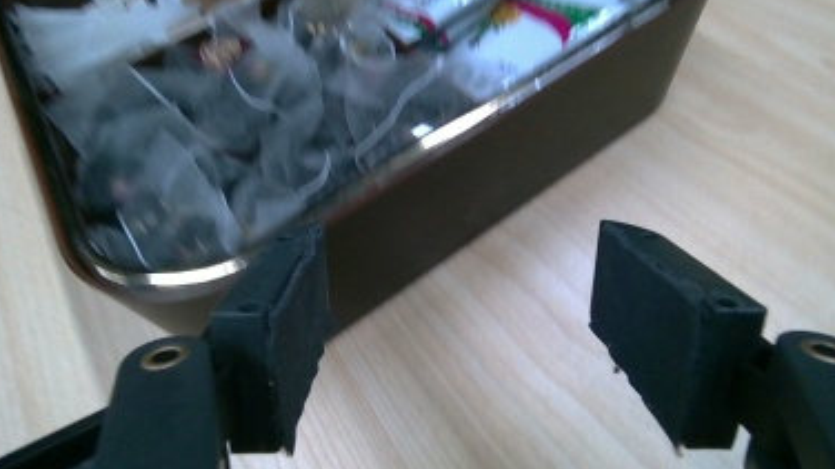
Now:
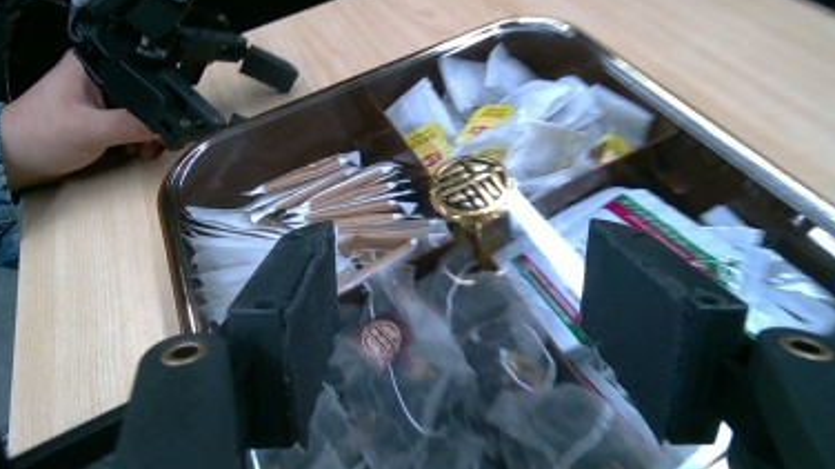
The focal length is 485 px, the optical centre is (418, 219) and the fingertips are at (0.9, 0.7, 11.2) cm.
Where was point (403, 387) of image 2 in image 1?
[243, 81]
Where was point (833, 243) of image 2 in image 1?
out of view
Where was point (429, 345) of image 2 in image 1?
[271, 50]
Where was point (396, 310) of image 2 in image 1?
[239, 34]
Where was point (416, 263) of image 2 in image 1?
[262, 4]
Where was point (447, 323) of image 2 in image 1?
[290, 33]
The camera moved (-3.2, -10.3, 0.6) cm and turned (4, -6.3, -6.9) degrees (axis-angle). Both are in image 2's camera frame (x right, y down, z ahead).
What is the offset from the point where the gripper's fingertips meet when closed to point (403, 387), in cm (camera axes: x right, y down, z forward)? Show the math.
Match in image 1: (243, 81)
Lens distortion: small
With the camera's turn undone = (243, 81) rotated by (-4, 6.3, 6.9) degrees = (318, 105)
Parallax in y = 105 - 387 = -282 px
Pixels from centre = 105 - 219 = -114 px
Depth = (focal length * move down - pixels from centre * move ahead) / parallax = (485 * (-10.3) - (-114) * 0.6) / (-282) = (-4995.5 - (-68.4)) / (-282) = -4927.1 / (-282) = 17.5 cm
Right of the camera = (x - centre x) * depth / focal length = (403 - 418) * 17.5 / 485 = -0.5 cm
Down from the camera = (y - centre y) * depth / focal length = (387 - 219) * 17.5 / 485 = 6.1 cm
Offset = (right, down, depth) - fingertips = (-0.5, 6.1, 17.5) - (0.9, 0.7, 11.2) = (-1.4, 5.4, 6.3) cm
Would closing now pinch that exact spot? no
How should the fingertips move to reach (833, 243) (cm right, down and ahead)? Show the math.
Match in image 1: out of view, so can't triangulate
Estimated depth ≈ 19.5 cm
Right of the camera ≈ 16.9 cm
Down from the camera ≈ 1.0 cm
Offset = (right, down, depth) - fingertips = (16.9, 1.0, 19.5) - (0.9, 0.7, 11.2) = (16.0, 0.3, 8.3) cm
Would closing now pinch that exact spot? no
